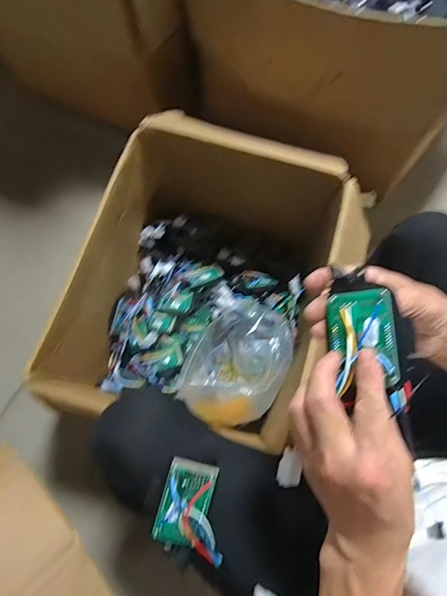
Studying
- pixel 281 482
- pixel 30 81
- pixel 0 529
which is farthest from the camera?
pixel 30 81

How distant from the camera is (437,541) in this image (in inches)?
12.15

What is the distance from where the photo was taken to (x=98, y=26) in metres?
1.033

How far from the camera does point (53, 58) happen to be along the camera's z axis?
1052mm

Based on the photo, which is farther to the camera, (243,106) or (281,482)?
(243,106)

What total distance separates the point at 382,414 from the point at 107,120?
46.31 inches

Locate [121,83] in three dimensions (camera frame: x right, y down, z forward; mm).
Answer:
(-319, -673, 1123)

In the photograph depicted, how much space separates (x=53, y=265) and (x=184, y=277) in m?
0.522

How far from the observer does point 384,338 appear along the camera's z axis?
0.286m

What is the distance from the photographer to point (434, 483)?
1.263 feet

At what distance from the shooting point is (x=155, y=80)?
3.663ft

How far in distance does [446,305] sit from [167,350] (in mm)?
582

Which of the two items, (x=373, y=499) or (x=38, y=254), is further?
(x=38, y=254)

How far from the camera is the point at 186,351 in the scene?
2.658 feet

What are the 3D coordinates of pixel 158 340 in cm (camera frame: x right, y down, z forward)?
(-14.7, 9.6, 81.0)

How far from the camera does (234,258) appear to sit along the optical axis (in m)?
0.878

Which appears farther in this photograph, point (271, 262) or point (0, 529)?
point (271, 262)

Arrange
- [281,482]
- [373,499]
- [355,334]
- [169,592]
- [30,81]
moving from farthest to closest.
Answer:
[30,81], [169,592], [281,482], [355,334], [373,499]

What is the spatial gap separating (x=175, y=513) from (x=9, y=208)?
1.050 m

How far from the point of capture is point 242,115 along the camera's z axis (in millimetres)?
889

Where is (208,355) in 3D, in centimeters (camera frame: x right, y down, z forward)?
(-3.4, 12.8, 79.6)

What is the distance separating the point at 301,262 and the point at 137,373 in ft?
1.635

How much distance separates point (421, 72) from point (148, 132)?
0.535 meters
